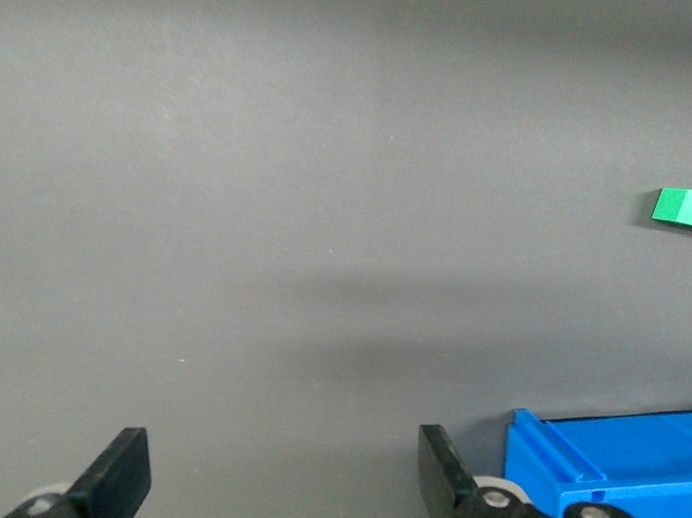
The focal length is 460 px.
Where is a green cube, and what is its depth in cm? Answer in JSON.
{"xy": [674, 203], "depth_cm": 49.1}
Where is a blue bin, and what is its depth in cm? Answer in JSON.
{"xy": [629, 462], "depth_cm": 46.9}
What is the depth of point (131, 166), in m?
0.479
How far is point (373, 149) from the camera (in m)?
0.486
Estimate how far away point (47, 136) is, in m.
0.468
